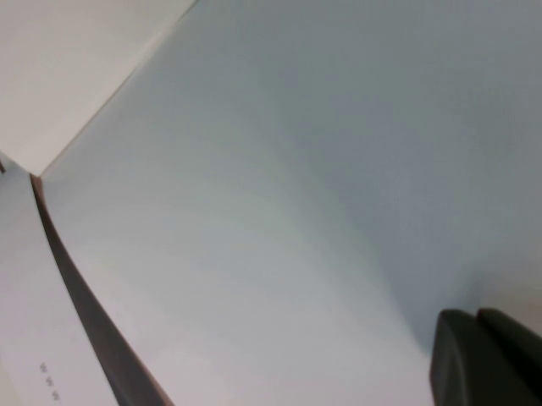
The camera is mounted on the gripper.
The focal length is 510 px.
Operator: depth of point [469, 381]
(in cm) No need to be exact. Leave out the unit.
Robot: 9
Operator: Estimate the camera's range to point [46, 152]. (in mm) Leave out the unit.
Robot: 192
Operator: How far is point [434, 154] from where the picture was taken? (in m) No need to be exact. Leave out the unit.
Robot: 0.13
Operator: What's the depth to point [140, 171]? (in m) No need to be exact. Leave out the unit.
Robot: 0.17
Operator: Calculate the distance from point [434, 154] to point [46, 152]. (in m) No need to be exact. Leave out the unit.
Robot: 0.14
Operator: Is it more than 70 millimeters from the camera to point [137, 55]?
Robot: yes
